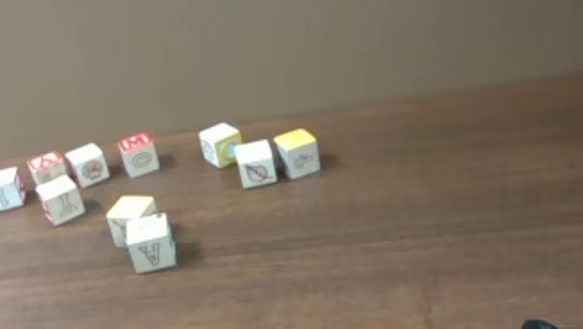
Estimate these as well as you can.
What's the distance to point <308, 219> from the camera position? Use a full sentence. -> The range from the camera to point <308, 219> is 460 millimeters.
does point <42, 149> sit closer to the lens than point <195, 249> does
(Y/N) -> N
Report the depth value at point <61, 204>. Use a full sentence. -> Seen from the camera, point <61, 204> lies at a depth of 496 millimeters.
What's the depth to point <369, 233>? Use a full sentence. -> Looking through the camera, point <369, 233> is about 435 millimeters away.
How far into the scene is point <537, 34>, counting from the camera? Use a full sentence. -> From the lens, point <537, 34> is about 605 millimeters away.
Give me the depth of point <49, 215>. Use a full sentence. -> Point <49, 215> lies at roughly 502 millimeters from the camera.
